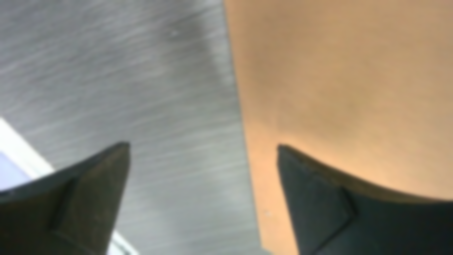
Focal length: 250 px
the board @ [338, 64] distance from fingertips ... 3 in.
